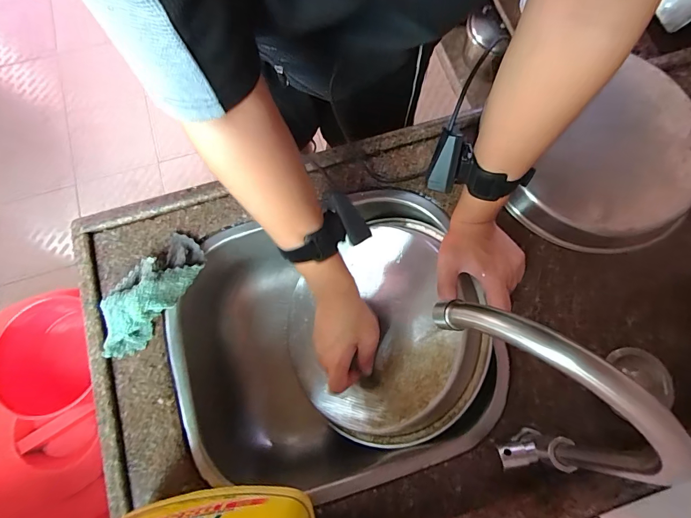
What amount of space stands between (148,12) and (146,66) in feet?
0.176

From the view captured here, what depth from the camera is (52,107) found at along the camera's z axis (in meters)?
1.401

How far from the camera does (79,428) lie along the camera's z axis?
72.4 cm

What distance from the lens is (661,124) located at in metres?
0.504

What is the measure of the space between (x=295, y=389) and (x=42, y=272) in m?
1.105

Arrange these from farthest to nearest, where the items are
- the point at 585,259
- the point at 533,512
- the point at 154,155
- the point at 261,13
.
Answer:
the point at 154,155, the point at 585,259, the point at 533,512, the point at 261,13

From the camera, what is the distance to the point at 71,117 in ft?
4.548

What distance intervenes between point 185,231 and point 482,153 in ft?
1.254

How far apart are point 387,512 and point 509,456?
14.9cm

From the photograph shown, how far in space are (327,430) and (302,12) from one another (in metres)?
0.549

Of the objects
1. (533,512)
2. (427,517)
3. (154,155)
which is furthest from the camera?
(154,155)

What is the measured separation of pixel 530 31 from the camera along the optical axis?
30.4cm

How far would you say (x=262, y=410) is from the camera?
0.588 metres

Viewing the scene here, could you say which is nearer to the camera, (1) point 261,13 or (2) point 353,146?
(1) point 261,13

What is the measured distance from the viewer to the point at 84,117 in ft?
4.614

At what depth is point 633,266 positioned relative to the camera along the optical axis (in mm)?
497

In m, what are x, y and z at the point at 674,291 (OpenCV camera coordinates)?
(0.429, 0.042, 0.492)

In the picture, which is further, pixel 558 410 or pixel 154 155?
pixel 154 155

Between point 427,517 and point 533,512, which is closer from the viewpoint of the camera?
point 533,512

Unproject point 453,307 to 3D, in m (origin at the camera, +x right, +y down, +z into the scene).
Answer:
(0.076, 0.034, 0.264)

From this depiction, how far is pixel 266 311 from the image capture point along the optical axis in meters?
0.629

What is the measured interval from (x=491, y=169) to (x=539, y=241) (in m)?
0.163

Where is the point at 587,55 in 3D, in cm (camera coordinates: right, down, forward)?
(18.4, -15.4, 28.6)
